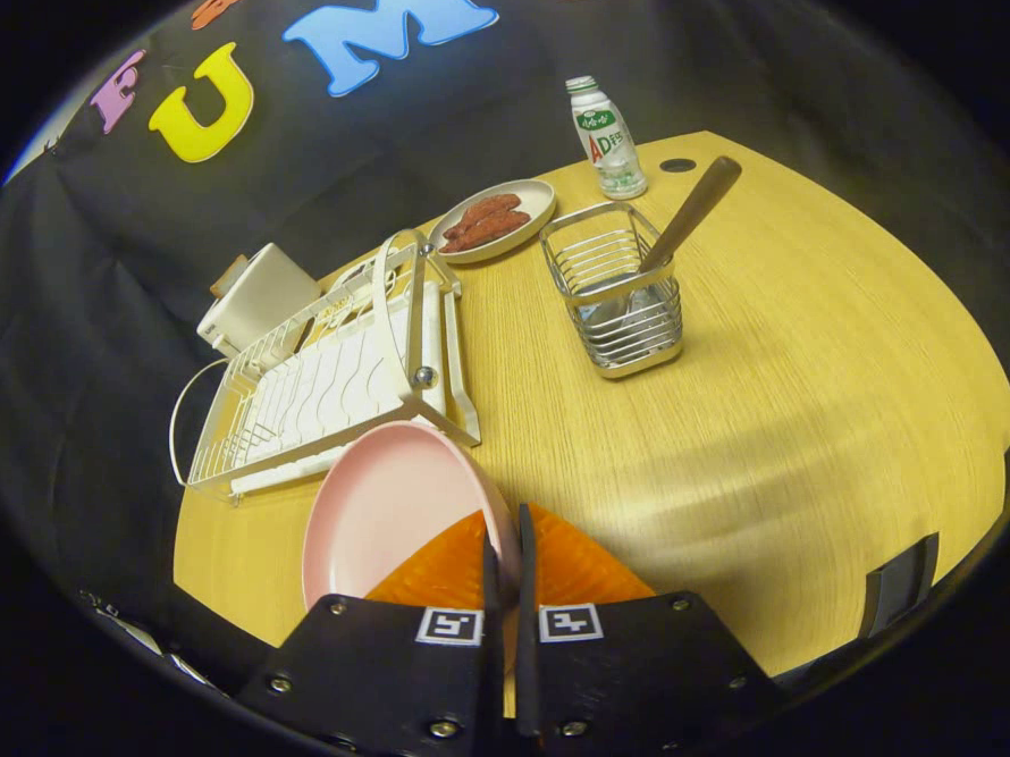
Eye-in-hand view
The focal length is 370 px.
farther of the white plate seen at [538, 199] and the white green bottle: the white plate
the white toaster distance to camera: 50.0 centimeters
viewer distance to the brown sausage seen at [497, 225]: 47.3 centimeters
